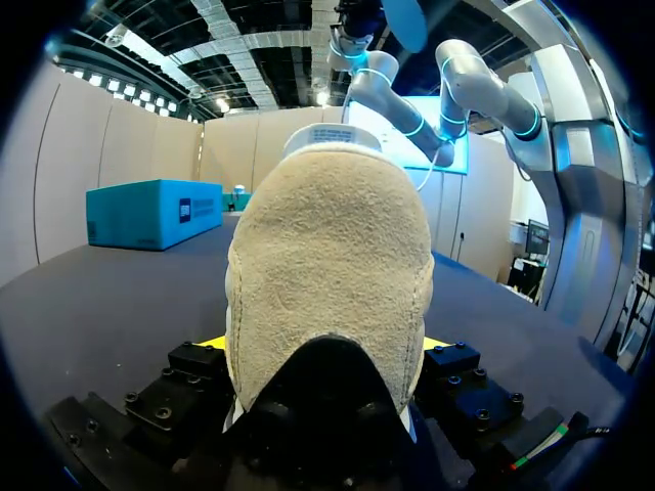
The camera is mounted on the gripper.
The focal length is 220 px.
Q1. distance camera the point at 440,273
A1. 35.4 cm

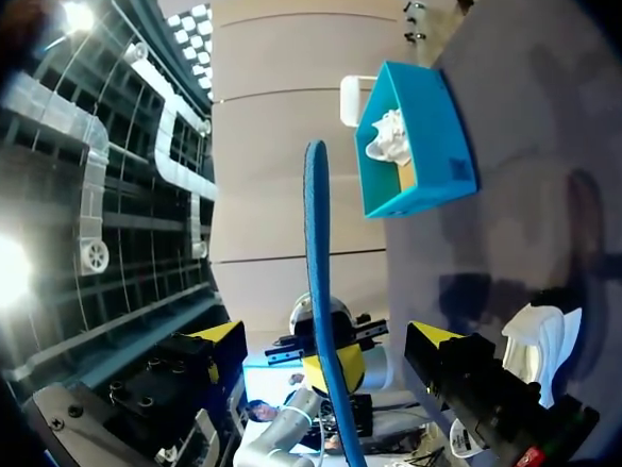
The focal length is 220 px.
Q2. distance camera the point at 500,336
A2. 25.8 cm

